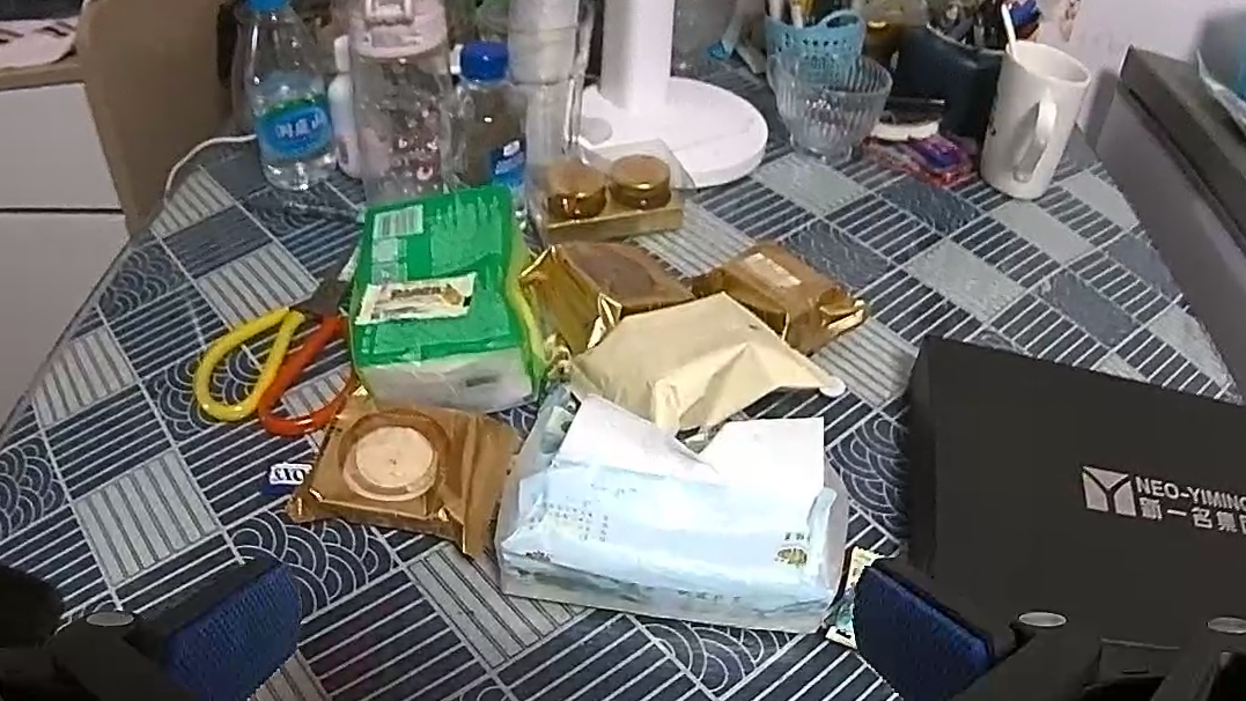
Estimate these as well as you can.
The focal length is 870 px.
(1) If a person has spotted the white mug, is looking rightward in the picture the right advice for finding the green pack @ [440, 299]?
a. yes
b. no
Solution: b
(2) If pixel size alone were used to judge real size, would that method underestimate or overestimate the white lamp relative to the black box lid?
a. underestimate
b. overestimate
Solution: a
(3) Is the pixel column number of the black box lid lower than that of the image's centre column?
a. no
b. yes
Solution: a
(4) If a flashlight at the white mug were aimed straight at the green pack @ [440, 299], which way across the photo would its beam point, left or right?
a. left
b. right
Solution: a
(5) Mirror the photo across its vertical centre line. From the black box lid, which way is the white lamp now, left or right?
a. right
b. left
Solution: a
(6) If the white lamp and the tissue pack @ [666, 525] were slid sideways until both sat on one line of sight from the camera, which would block the view of the other, the tissue pack @ [666, 525] or the white lamp?
a. the white lamp
b. the tissue pack
Solution: b
